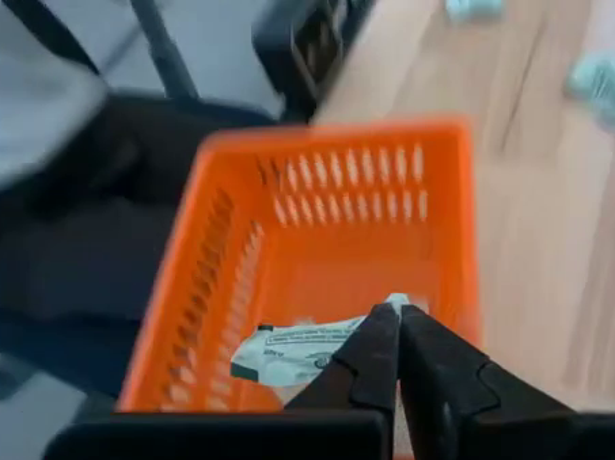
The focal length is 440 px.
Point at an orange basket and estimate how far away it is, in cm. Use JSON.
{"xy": [326, 223], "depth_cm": 21.8}
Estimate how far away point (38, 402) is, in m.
0.98
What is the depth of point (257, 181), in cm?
19.8
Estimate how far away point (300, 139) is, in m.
0.18
